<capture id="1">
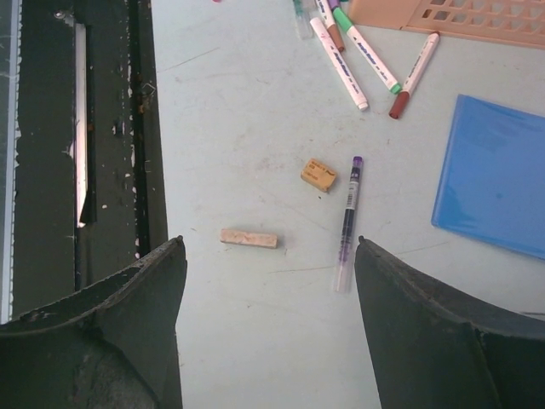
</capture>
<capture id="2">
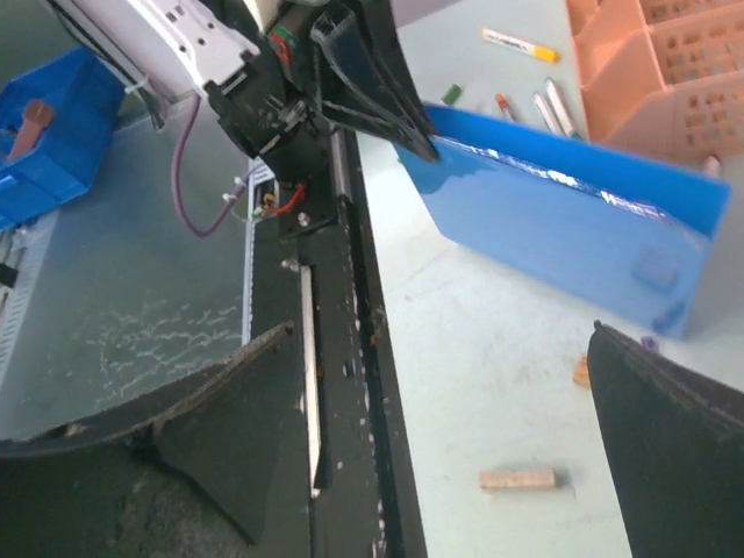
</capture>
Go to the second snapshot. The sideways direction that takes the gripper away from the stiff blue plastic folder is left.
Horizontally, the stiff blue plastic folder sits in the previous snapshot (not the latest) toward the right.
